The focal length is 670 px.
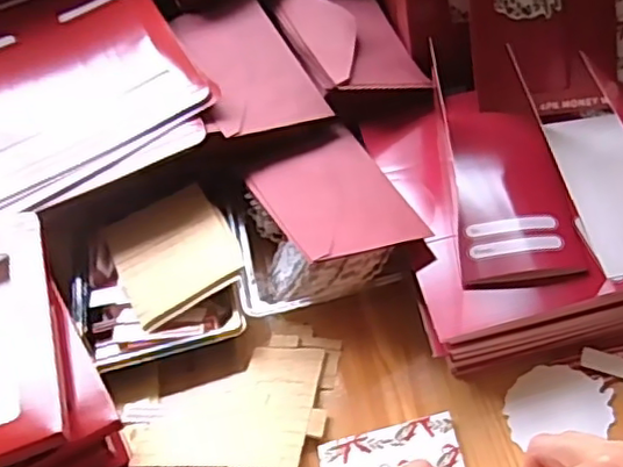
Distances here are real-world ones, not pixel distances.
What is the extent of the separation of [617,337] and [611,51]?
0.804 feet

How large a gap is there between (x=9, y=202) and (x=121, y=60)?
155mm

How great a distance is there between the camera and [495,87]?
550mm

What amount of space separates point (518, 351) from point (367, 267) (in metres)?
0.125

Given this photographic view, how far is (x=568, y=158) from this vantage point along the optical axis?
530mm

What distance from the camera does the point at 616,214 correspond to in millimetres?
458

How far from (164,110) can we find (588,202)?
347 millimetres

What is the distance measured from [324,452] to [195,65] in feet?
1.148

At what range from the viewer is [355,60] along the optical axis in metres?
0.604

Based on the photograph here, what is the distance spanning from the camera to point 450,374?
0.448m

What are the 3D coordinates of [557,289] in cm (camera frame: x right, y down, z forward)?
(16.9, 3.8, 43.6)

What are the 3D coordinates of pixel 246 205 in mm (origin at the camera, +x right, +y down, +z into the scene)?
(-45, -21, 574)

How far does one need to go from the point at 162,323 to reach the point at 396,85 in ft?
0.892

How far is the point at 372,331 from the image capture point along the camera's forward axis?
19.42 inches

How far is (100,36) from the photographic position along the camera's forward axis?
66.8cm

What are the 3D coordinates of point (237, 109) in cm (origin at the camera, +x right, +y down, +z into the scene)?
(-5.1, -9.7, 58.1)

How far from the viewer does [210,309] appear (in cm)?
51.8

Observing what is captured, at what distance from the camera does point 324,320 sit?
20.07 inches
